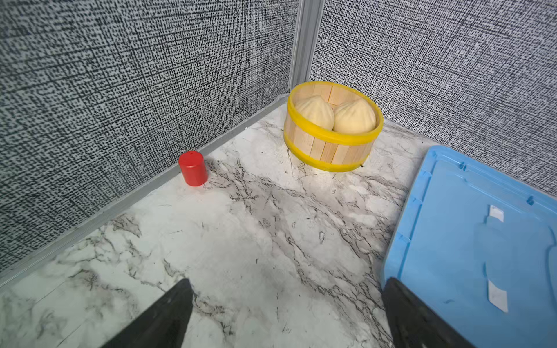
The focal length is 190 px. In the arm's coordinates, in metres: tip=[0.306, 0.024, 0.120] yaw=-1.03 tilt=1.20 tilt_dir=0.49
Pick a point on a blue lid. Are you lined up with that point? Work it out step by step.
Blue lid: pixel (473, 251)
Spot straight below the gripper: (266, 326)
Offset right in the picture ≈ 0.263 m
Offset up in the picture ≈ 0.075 m
Picture right, in the arm's axes = (cos(yaw), sin(yaw)) = (cos(-1.03), sin(-1.03)) = (0.515, -0.857)
Picture up, in the arm's axes = (-sin(yaw), cos(yaw)) = (0.857, 0.515)
Move = offset right · picture right + offset up · picture up = 0.263 · (0.515, -0.857) + 0.075 · (0.857, 0.515) = (0.200, -0.187) m
Target = tip + move = (0.306, 0.024) + (0.200, -0.187) = (0.506, -0.163) m
Distance to move = √(0.200² + (-0.187)²) = 0.274 m
Lined up (within 0.02 m)? 0.274 ≥ 0.02, so no
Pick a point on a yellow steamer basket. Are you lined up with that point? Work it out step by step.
Yellow steamer basket: pixel (331, 151)
Spot straight below the gripper: (266, 326)
Offset right in the picture ≈ 0.083 m
Offset up in the picture ≈ 0.198 m
Picture right, in the arm's axes = (cos(yaw), sin(yaw)) = (cos(-1.03), sin(-1.03)) = (0.515, -0.857)
Picture up, in the arm's axes = (-sin(yaw), cos(yaw)) = (0.857, 0.515)
Move = offset right · picture right + offset up · picture up = 0.083 · (0.515, -0.857) + 0.198 · (0.857, 0.515) = (0.212, 0.031) m
Target = tip + move = (0.306, 0.024) + (0.212, 0.031) = (0.518, 0.055) m
Distance to move = √(0.212² + 0.031²) = 0.214 m
Lined up (within 0.02 m)? 0.214 ≥ 0.02, so no
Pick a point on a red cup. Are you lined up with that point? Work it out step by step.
Red cup: pixel (190, 161)
Spot straight below the gripper: (266, 326)
Offset right in the picture ≈ -0.109 m
Offset up in the picture ≈ 0.154 m
Picture right, in the arm's axes = (cos(yaw), sin(yaw)) = (cos(-1.03), sin(-1.03)) = (0.515, -0.857)
Picture up, in the arm's axes = (-sin(yaw), cos(yaw)) = (0.857, 0.515)
Move = offset right · picture right + offset up · picture up = -0.109 · (0.515, -0.857) + 0.154 · (0.857, 0.515) = (0.076, 0.173) m
Target = tip + move = (0.306, 0.024) + (0.076, 0.173) = (0.382, 0.197) m
Distance to move = √(0.076² + 0.173²) = 0.189 m
Lined up (within 0.02 m)? 0.189 ≥ 0.02, so no
